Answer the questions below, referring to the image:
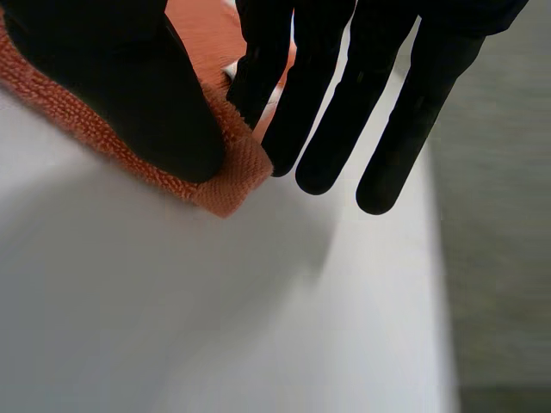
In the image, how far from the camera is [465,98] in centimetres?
61.6

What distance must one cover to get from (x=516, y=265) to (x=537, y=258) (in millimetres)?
43

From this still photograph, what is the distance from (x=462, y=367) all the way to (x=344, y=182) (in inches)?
41.32

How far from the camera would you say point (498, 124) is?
2.033ft

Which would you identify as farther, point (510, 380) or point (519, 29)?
point (510, 380)

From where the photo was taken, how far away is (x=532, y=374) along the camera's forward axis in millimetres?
921

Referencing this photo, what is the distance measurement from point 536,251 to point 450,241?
170 mm

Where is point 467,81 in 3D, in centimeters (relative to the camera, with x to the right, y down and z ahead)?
(34.7, -21.9, 60.0)

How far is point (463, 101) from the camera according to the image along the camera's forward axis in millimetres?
619

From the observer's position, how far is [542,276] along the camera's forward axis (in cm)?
75.4

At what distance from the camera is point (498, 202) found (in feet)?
2.289

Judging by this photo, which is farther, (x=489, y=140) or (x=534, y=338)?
(x=534, y=338)

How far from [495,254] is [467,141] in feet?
0.948

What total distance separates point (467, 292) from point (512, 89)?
0.498 m

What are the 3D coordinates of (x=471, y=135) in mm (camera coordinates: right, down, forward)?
(381, -131, 646)

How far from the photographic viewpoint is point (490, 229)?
73.5cm

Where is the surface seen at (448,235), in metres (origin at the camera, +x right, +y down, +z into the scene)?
(0.403, 0.073, 0.775)

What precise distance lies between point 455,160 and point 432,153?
0.154 feet

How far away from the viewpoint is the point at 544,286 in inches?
30.19

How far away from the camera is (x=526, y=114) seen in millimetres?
598
